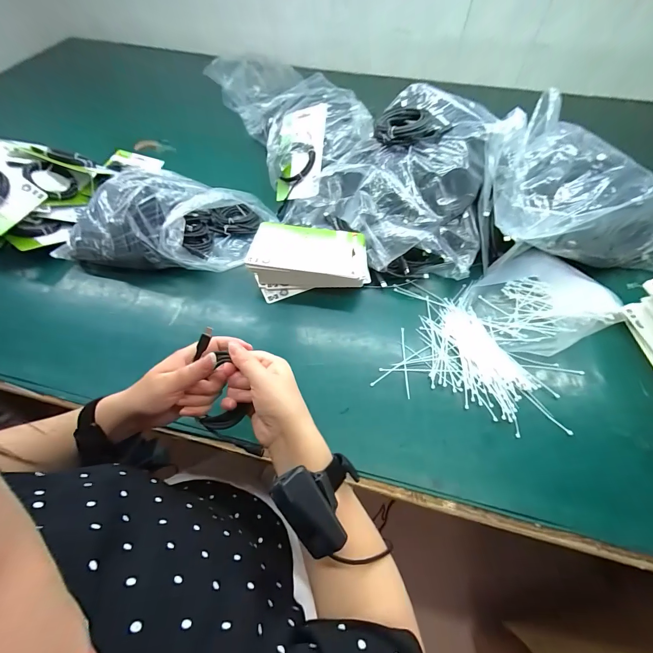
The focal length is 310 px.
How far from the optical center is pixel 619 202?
485mm

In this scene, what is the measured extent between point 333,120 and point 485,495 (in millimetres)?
650

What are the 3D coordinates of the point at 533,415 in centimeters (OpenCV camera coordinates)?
(27.5, 11.9, 41.7)

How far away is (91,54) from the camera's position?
89.3cm

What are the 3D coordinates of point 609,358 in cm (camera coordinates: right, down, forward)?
(41.9, 4.7, 46.5)

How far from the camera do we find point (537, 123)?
0.468m

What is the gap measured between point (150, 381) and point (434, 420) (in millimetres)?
343

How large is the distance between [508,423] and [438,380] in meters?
0.100

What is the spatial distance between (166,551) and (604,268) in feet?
2.451

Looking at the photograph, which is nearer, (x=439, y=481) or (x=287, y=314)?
(x=439, y=481)

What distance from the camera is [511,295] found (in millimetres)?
526

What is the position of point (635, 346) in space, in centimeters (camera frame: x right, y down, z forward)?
(46.8, 3.0, 47.6)

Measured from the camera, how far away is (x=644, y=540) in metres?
0.343

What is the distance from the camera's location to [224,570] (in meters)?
0.242

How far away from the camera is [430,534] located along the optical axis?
105.1cm

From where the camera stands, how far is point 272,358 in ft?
1.108

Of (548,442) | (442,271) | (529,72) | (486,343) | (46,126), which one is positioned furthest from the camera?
(529,72)

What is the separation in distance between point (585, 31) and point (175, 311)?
1512 mm

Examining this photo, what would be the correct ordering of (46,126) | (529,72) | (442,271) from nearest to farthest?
1. (442,271)
2. (46,126)
3. (529,72)

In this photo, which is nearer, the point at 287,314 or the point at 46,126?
the point at 287,314

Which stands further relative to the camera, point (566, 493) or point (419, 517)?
point (419, 517)

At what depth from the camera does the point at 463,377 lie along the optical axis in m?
0.448

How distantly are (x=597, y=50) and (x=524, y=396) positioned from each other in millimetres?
1354
